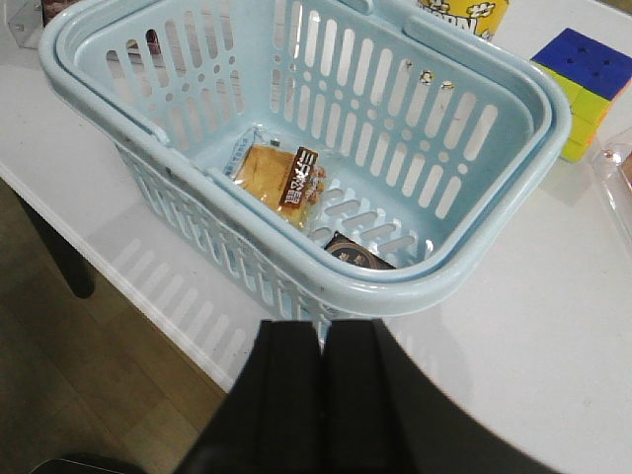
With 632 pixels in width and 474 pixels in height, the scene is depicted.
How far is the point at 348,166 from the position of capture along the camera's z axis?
497 millimetres

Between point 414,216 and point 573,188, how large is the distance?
18.8 centimetres

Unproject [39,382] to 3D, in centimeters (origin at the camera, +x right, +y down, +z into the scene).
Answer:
(-65.3, 37.5, 117.0)

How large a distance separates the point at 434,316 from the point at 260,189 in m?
0.190

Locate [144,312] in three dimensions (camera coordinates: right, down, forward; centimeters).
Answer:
(-13.9, 7.2, 40.5)

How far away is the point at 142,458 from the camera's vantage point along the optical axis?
1089mm

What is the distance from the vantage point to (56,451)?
3.565ft

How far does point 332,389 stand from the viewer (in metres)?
0.089

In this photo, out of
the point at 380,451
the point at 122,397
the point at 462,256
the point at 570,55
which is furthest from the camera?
the point at 122,397

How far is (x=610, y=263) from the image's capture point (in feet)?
1.541

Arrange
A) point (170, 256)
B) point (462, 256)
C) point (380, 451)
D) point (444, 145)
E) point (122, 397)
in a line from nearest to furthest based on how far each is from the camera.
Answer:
point (380, 451) < point (462, 256) < point (444, 145) < point (170, 256) < point (122, 397)

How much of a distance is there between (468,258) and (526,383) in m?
0.213

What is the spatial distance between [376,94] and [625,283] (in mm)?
291

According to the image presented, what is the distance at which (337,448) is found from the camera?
0.075 metres

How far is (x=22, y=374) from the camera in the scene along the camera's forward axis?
1178 millimetres

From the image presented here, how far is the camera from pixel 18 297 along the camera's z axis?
129.1 cm

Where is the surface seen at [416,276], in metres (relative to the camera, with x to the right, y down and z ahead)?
(0.049, 0.024, 0.232)

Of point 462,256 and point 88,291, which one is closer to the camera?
point 462,256

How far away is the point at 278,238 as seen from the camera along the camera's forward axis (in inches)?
9.46

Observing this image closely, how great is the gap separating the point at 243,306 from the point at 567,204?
0.349 m

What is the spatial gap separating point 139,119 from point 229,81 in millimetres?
206

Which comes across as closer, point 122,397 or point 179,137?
point 179,137

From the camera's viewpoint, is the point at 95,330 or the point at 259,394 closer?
the point at 259,394
